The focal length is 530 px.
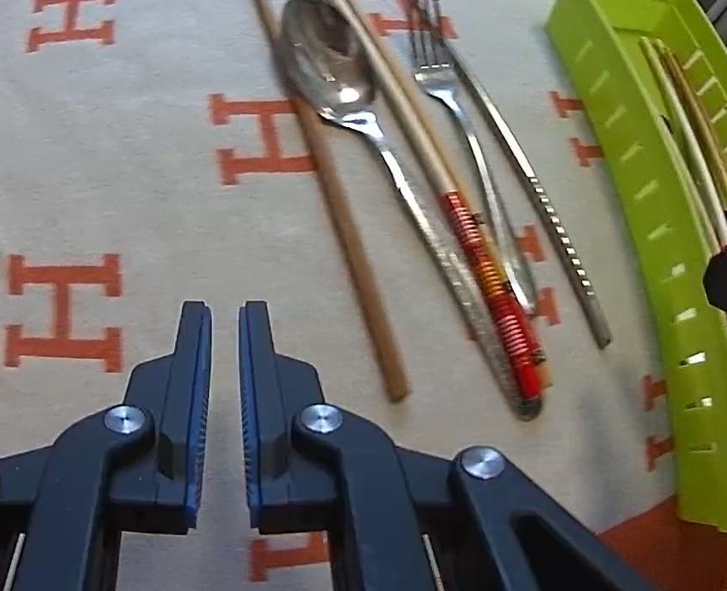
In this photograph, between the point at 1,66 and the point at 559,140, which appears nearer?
the point at 1,66

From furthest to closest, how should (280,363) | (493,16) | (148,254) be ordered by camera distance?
(493,16) > (148,254) > (280,363)

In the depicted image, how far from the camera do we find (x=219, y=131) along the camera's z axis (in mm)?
202

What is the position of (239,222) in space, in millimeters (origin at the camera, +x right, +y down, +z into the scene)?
(-47, -28, 195)

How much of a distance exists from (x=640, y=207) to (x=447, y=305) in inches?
4.45

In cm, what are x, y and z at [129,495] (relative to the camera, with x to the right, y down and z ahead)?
(-3.3, 3.2, 7.0)

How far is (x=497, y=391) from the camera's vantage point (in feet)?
0.665

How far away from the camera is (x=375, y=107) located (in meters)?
0.223

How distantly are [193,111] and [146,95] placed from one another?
0.023 meters

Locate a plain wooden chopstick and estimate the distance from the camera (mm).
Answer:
(338, 198), 204 mm

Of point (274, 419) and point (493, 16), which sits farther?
point (493, 16)

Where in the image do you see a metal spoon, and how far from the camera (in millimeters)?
(331, 56), 204 millimeters

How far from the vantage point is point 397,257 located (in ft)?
0.679

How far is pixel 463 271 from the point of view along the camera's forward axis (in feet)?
0.691

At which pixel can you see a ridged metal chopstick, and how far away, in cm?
[556,230], 22.5 cm

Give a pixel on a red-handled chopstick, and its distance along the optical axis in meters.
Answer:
(471, 238), 0.210 meters

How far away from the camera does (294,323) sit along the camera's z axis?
0.190 meters

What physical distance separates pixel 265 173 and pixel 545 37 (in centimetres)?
18.7

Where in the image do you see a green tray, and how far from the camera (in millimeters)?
(607, 115), 238 millimeters

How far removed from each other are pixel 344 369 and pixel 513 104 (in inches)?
6.04

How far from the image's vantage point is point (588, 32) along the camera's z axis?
0.759ft

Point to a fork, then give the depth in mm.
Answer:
(447,97), 233 mm

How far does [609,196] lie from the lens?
0.243 meters
